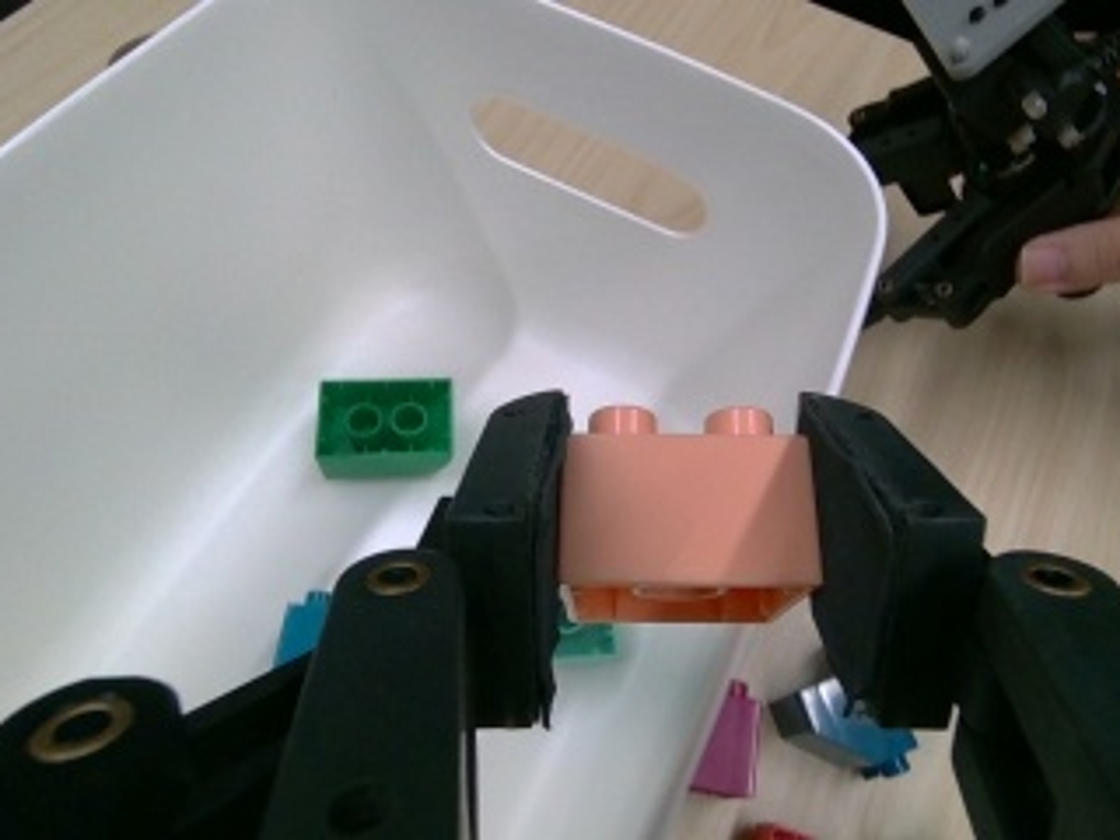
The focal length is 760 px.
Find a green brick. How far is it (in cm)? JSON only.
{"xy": [386, 421], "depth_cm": 28.2}
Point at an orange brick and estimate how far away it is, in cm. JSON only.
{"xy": [684, 516], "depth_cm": 9.6}
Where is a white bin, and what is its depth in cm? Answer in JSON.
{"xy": [141, 211], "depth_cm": 20.2}
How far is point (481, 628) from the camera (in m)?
0.077
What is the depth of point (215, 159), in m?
0.216
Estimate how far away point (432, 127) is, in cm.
25.7
